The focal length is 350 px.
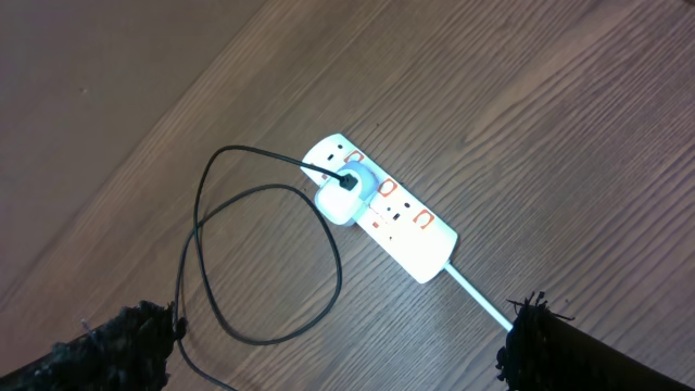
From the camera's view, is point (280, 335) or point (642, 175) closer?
point (642, 175)

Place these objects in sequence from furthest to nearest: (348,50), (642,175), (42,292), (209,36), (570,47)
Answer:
1. (42,292)
2. (209,36)
3. (348,50)
4. (570,47)
5. (642,175)

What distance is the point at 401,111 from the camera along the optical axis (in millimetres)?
438

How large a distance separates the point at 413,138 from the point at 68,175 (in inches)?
20.07

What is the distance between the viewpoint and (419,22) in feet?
1.491

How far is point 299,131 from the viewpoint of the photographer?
1.568ft

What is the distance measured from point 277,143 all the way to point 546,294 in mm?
366

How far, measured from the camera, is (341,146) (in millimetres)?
428

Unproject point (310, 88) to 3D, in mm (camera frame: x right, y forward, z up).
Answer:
(-47, 487, 145)

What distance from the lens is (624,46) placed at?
372 millimetres

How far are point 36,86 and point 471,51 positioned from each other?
52.8 centimetres

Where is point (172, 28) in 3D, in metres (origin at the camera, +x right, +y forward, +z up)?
(-0.237, 0.481, 0.227)

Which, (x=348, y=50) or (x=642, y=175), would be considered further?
(x=348, y=50)

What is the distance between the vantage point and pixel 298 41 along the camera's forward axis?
50.9 cm

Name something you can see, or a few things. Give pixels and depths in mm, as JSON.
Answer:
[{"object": "strip", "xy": [419, 246], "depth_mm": 371}]

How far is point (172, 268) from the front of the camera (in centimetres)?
49.7

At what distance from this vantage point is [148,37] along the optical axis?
1.536 ft

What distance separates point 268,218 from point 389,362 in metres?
0.227
